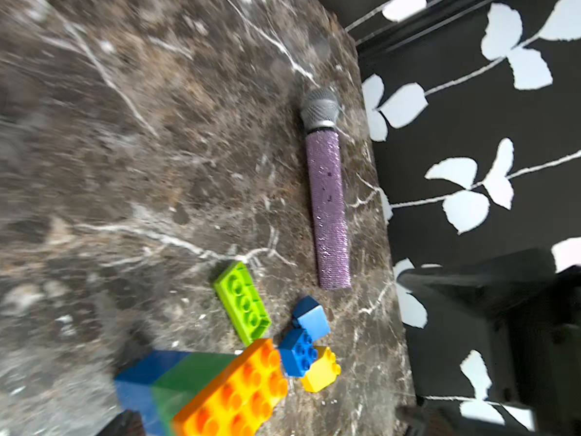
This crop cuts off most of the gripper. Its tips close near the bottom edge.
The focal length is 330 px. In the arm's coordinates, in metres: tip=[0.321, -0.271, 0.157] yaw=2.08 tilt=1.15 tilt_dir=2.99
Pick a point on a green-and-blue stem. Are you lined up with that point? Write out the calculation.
Green-and-blue stem: at (169, 383)
Where the gripper would land if it went straight down: (64, 393)
Gap right in the image ≈ 0.029 m
Gap up in the image ≈ 0.005 m
Image right, in the arm's axes = (cos(yaw), sin(yaw)) = (cos(2.08), sin(2.08)) = (-0.487, 0.873)
Image up, in the arm's axes = (-sin(yaw), cos(yaw)) = (-0.873, -0.487)
Move = gap right · image right + gap up · image up = 0.029 · (-0.487, 0.873) + 0.005 · (-0.873, -0.487) = (-0.018, 0.023) m
Target = tip + move = (0.321, -0.271) + (-0.018, 0.023) = (0.303, -0.248) m
Distance to move = √((-0.018)² + 0.023²) = 0.029 m
Lined up (within 0.02 m)? 0.029 ≥ 0.02, so no
